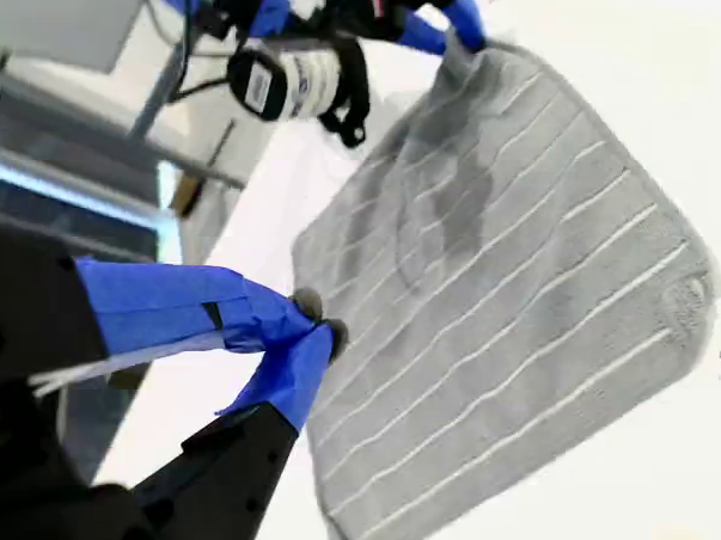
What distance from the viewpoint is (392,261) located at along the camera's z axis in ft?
1.176

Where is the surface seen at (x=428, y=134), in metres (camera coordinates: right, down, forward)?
(0.045, -0.090, 0.360)

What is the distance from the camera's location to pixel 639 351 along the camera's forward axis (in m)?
0.215

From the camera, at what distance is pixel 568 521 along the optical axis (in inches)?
8.83

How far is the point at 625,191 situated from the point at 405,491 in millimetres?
192

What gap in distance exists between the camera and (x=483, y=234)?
0.975 feet

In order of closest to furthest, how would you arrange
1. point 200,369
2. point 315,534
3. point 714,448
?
1. point 714,448
2. point 315,534
3. point 200,369

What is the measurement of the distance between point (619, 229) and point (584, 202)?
24mm

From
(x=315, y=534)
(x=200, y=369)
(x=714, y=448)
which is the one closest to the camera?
(x=714, y=448)

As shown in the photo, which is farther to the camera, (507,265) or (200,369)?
(200,369)

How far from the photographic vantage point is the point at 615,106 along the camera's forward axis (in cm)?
25.0

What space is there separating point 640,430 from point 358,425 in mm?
178

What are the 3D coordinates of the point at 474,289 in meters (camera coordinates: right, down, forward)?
(0.062, 0.011, 0.293)

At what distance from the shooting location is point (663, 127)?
22.9cm

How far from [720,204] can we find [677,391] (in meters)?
0.072

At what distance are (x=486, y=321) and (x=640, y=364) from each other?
0.082 metres

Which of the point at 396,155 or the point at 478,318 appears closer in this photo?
the point at 478,318

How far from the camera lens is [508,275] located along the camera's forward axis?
0.276 m

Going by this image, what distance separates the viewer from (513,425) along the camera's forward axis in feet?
0.833

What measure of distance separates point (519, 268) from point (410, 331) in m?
0.084

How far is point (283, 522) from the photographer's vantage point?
38.5 centimetres

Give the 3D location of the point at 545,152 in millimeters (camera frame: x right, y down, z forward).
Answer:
(95, -60, 276)

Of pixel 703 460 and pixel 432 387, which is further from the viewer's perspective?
pixel 432 387
